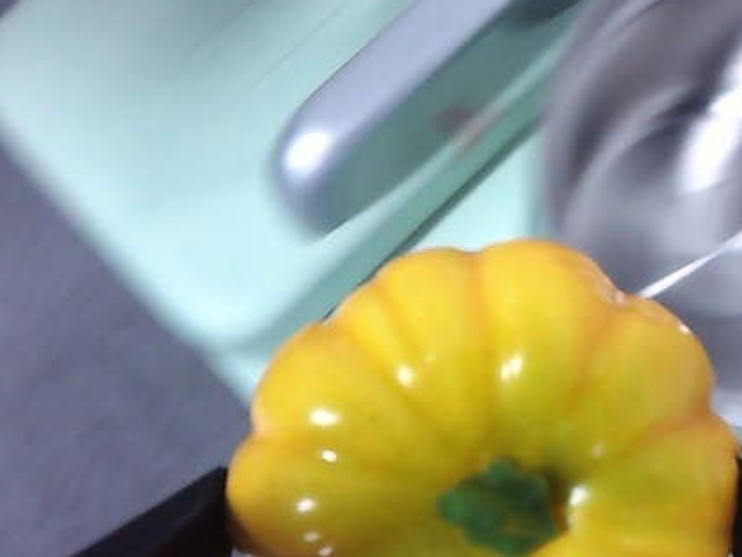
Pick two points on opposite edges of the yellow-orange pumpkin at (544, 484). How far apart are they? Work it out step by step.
Actual span ≈ 6.7 cm
Edges: (228, 484), (735, 484)
Apparent span = 735 - 228 = 507 px
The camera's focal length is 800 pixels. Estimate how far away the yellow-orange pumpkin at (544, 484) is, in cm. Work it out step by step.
Distance = focal length · actual span / apparent span = 800 · 6.7 / 507 = 10.6 cm
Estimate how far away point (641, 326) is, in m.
0.109
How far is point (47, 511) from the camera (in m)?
0.348
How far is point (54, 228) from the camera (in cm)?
37.8
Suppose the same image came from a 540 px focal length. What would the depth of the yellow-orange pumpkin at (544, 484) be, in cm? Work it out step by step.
Distance = focal length · actual span / apparent span = 540 · 6.7 / 507 = 7.1 cm
